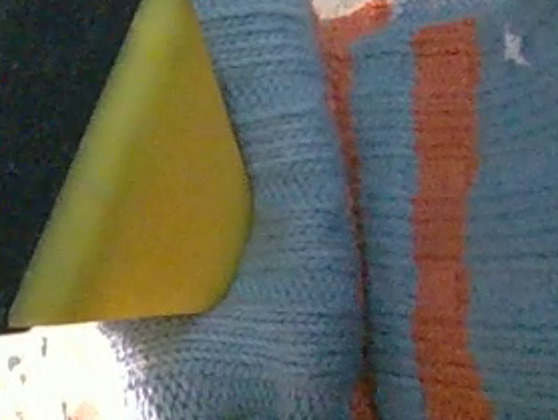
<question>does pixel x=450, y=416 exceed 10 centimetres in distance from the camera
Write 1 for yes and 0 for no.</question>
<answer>0</answer>
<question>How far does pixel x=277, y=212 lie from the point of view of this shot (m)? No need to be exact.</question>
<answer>0.09 metres</answer>
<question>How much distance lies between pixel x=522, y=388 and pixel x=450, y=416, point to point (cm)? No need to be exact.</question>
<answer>1 centimetre</answer>
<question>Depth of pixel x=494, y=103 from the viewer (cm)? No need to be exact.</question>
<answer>9 centimetres</answer>
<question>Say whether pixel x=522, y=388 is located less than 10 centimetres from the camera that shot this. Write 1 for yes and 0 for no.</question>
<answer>1</answer>
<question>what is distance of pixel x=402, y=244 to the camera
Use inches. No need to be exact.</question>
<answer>4 inches</answer>
